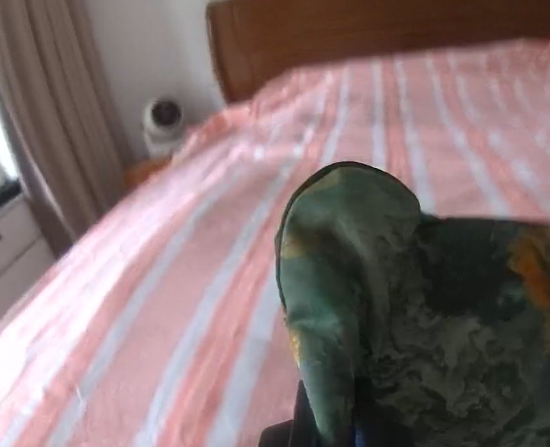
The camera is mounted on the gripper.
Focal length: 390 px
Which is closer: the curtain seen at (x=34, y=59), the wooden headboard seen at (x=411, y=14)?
wooden headboard
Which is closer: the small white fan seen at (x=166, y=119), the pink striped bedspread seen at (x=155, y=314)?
pink striped bedspread
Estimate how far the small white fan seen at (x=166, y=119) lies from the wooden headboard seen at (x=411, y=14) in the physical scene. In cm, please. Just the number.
133.2
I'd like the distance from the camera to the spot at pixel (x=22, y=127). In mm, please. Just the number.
1744
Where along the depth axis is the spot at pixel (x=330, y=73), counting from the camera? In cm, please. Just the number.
153.1
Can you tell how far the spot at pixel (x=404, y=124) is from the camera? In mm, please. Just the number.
1038
